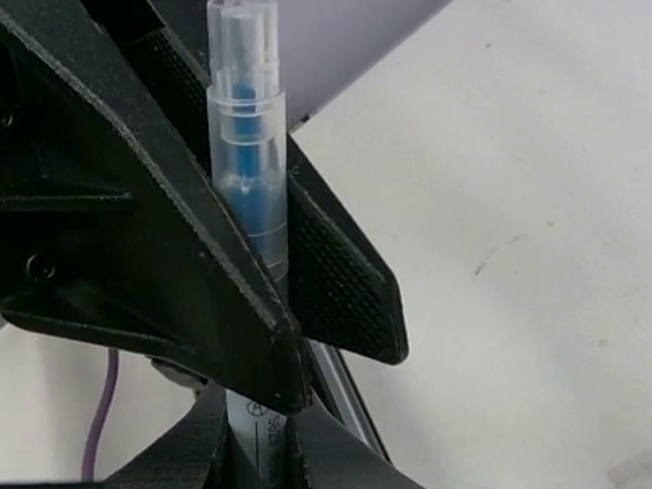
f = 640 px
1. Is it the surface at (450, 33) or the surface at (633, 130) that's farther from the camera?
the surface at (450, 33)
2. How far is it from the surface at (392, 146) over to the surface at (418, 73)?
approximately 7.8 centimetres
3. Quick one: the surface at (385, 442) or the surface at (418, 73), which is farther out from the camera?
the surface at (418, 73)
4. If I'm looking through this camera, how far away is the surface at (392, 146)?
approximately 55.5 centimetres
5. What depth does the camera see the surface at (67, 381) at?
approximately 63.1 centimetres
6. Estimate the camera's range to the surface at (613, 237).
approximately 41.0 centimetres
